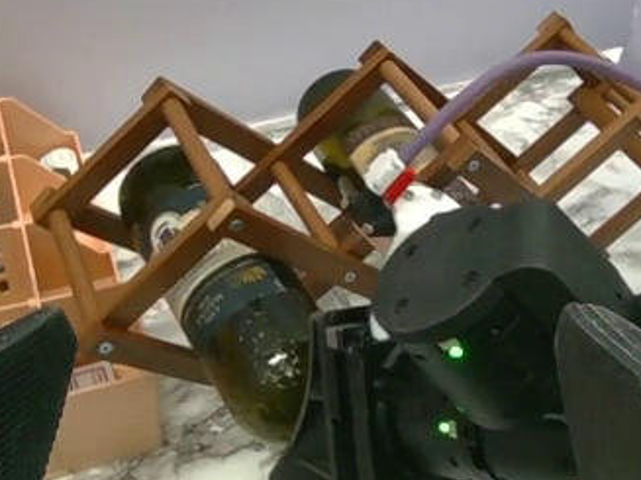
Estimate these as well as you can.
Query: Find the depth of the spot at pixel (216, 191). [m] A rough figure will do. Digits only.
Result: 0.47
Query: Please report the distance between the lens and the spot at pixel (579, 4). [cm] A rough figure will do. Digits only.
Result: 100
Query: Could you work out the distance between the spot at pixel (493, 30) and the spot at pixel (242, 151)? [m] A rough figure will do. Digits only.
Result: 0.49
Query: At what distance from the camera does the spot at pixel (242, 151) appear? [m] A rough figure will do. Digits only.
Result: 0.59
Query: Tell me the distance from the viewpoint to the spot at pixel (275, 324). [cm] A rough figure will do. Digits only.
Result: 46
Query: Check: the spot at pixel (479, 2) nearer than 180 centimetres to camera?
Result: Yes
